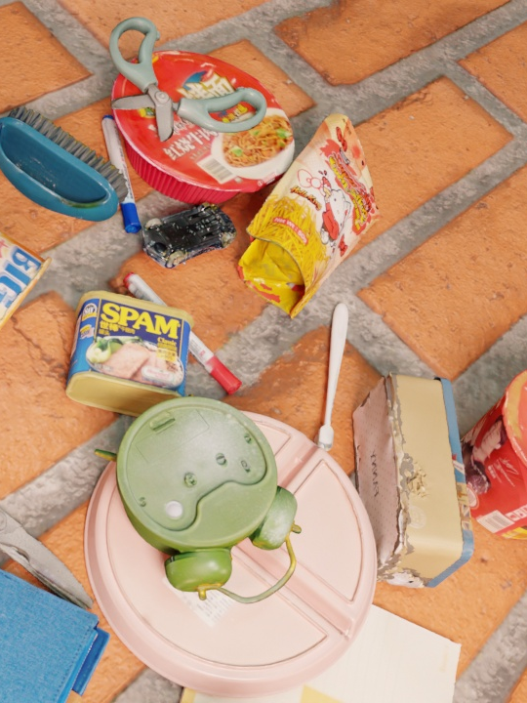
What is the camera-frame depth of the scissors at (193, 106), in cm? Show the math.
Edge pixels: (112, 30), (256, 125)
Actual span parallel to the image plane ≈ 17.2 cm
Apparent span = √((256 - 112)² + (125 - 30)²) = 173 px
Focal length ≈ 900 px
Distance from the camera = focal length · actual span / apparent span = 900 · 17.2 / 173 = 89.5 cm
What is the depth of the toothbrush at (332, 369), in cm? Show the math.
Edge pixels: (342, 302), (323, 450)
Actual span parallel to the image plane ≈ 13.9 cm
Apparent span = √((342 - 323)² + (450 - 302)²) = 149 px
Distance from the camera = focal length · actual span / apparent span = 900 · 13.9 / 149 = 84.0 cm
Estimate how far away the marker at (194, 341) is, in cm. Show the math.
Edge pixels: (126, 275), (237, 390)
Actual span parallel to the image plane ≈ 14.4 cm
Apparent span = √((237 - 126)² + (390 - 275)²) = 160 px
Distance from the camera = focal length · actual span / apparent span = 900 · 14.4 / 160 = 81.0 cm
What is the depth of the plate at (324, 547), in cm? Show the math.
Edge pixels: (83, 549), (376, 549)
Actual span parallel to the image plane ≈ 22.5 cm
Apparent span = 376 - 83 = 293 px
Distance from the camera = focal length · actual span / apparent span = 900 · 22.5 / 293 = 69.1 cm
